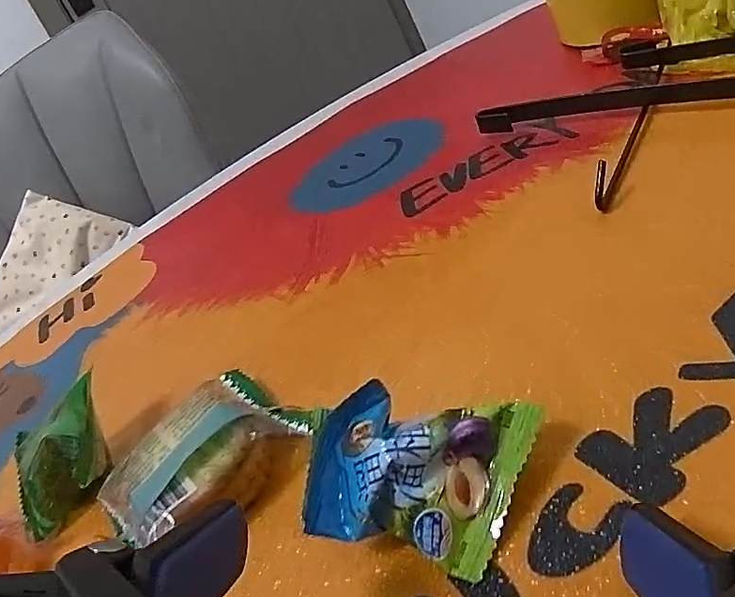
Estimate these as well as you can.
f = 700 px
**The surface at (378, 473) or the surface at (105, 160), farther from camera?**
The surface at (105, 160)

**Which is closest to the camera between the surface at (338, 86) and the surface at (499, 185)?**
The surface at (499, 185)

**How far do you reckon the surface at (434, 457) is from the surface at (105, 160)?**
Around 92.7 centimeters

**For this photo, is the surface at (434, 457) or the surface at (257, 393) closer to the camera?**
The surface at (434, 457)

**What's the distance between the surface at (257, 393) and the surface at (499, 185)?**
Around 14.2 centimeters

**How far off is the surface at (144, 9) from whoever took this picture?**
Around 167.9 centimeters

